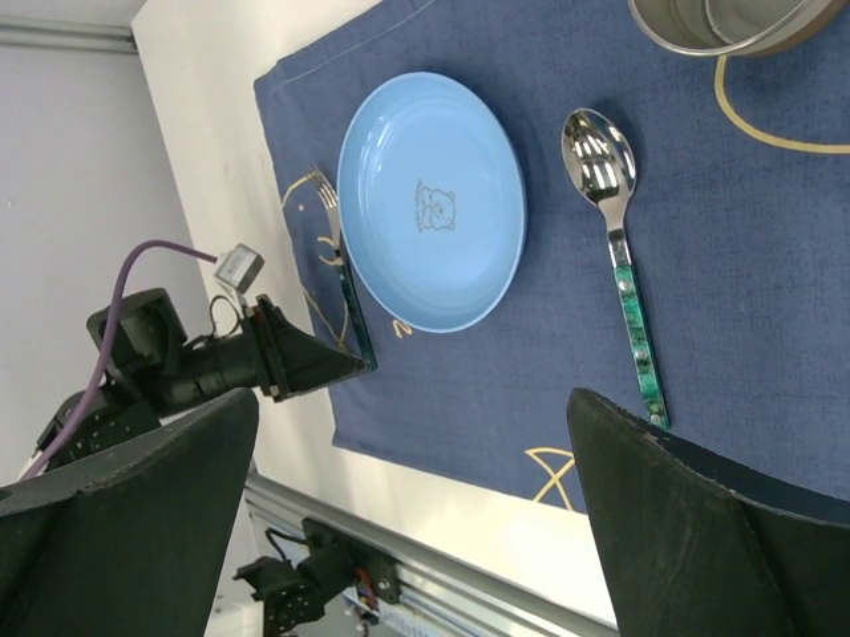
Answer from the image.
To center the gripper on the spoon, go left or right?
Right.

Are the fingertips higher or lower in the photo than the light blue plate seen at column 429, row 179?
Lower.

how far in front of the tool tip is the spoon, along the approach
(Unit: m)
0.192 m.

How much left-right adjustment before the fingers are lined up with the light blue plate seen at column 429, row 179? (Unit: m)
0.009 m to the right.

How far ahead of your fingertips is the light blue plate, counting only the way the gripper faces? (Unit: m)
0.279 m.

